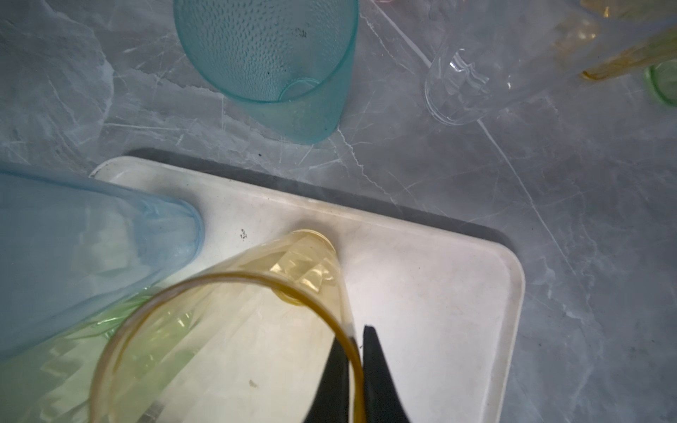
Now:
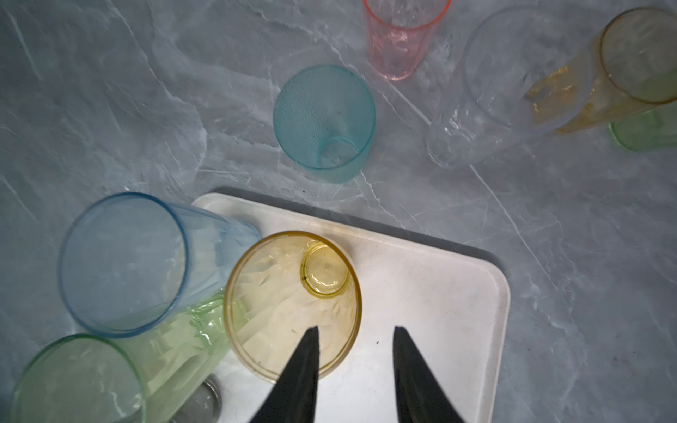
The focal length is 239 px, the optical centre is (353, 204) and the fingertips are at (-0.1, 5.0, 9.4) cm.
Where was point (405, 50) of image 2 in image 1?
out of view
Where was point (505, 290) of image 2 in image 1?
[518, 278]
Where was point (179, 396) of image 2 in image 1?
out of view
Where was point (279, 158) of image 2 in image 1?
[223, 109]
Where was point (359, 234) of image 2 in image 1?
[336, 211]
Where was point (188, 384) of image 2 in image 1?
out of view
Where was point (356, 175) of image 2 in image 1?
[331, 132]
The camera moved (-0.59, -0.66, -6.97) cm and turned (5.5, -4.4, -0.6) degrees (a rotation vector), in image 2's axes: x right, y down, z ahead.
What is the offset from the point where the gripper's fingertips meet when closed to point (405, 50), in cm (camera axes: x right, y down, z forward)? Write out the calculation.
Same point in image 1: out of view, so can't triangulate
Depth ≈ 23.9 cm
Right of the camera ≈ 5.1 cm
Down from the camera ≈ -14.5 cm
From the fingertips = (right, down, depth) - fingertips = (5.1, -14.5, 23.9) - (-0.1, 5.0, 9.4) = (5.2, -19.5, 14.5) cm
Is that point where the fingertips would close? no
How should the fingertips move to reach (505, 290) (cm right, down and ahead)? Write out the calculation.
Same point in image 1: (518, 278)
Lens distortion: small
Without the rotation = (518, 278) rotated by (-5.5, 4.4, 0.6) degrees = (553, 311)
Disparity in x = 553 - 505 = 48 px
Pixels from centre = 553 - 353 = 200 px
Depth = (focal length * move right - pixels from centre * move ahead) / disparity = (239 * (-0.59) - 200 * (-6.97)) / 48 = (-141.01 - (-1394)) / 48 = 1252.99 / 48 = 26.1 cm
Right of the camera ≈ 16.6 cm
Down from the camera ≈ 8.9 cm
From the fingertips = (right, down, depth) - fingertips = (16.6, 8.9, 26.1) - (-0.1, 5.0, 9.4) = (16.7, 3.9, 16.7) cm
Is that point where the fingertips would close? no
